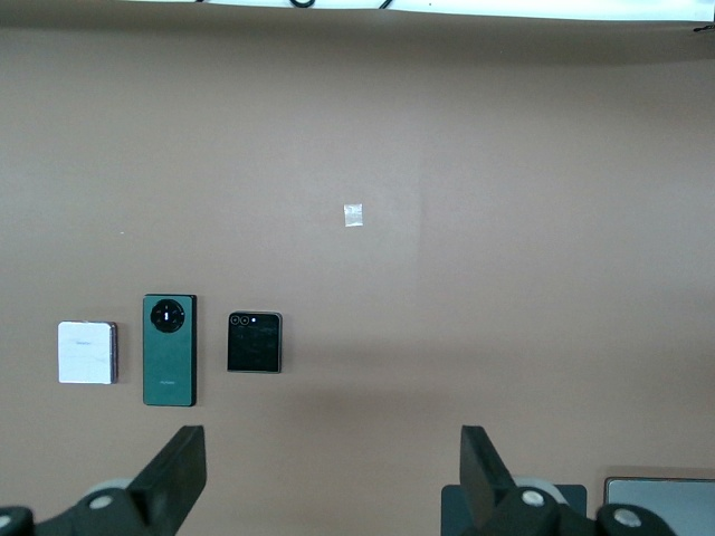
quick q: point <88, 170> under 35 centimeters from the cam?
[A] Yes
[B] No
B
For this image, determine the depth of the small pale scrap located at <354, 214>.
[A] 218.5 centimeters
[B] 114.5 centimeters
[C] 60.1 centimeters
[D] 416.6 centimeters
C
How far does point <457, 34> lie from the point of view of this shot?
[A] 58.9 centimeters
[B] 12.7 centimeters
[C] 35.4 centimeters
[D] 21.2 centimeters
A
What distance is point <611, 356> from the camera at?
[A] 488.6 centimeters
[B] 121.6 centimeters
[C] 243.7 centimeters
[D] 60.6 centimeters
D
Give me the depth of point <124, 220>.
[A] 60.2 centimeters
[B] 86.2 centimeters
A
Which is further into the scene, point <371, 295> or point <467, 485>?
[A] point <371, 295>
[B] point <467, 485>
A
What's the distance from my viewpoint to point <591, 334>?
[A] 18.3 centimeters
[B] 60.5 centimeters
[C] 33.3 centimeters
B
